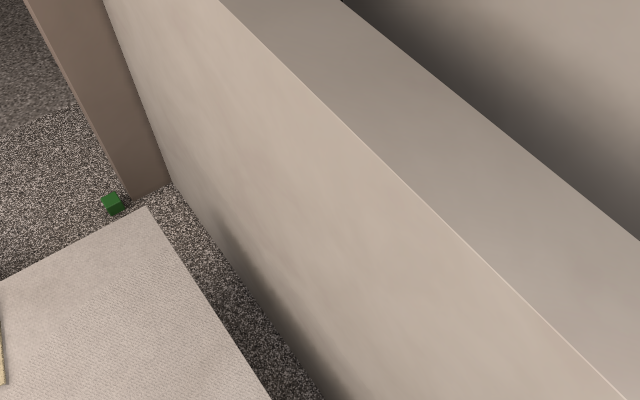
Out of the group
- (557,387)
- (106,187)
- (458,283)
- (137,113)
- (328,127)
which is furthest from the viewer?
(106,187)

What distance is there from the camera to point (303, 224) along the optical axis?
1.21m

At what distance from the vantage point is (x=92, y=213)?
2.77 meters

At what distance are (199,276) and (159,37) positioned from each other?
1.43m

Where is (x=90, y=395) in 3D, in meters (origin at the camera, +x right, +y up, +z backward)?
(-0.735, -0.626, -1.554)

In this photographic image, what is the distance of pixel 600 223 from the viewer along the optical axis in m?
0.69

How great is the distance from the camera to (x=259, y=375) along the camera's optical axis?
7.539 ft

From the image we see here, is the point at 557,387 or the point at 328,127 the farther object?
the point at 328,127

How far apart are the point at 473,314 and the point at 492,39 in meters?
0.65

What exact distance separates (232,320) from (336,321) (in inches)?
46.03

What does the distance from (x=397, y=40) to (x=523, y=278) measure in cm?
90.6

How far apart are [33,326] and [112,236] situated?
40.4 cm

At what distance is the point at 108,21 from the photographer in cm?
198.4

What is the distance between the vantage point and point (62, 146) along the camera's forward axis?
304.4 cm

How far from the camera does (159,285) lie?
177.0 cm

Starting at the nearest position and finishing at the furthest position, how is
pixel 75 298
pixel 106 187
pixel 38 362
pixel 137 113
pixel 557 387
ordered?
pixel 557 387, pixel 38 362, pixel 75 298, pixel 137 113, pixel 106 187

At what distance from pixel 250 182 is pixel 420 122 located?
75.0 cm

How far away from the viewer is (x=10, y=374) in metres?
1.58

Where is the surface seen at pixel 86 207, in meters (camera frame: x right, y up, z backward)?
(-1.346, -0.043, -2.797)

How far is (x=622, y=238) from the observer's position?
2.204 ft

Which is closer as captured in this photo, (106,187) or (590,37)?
(590,37)

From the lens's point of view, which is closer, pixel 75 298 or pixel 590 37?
pixel 590 37

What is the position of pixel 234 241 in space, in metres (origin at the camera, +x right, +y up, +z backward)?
(-0.381, -0.185, -2.161)
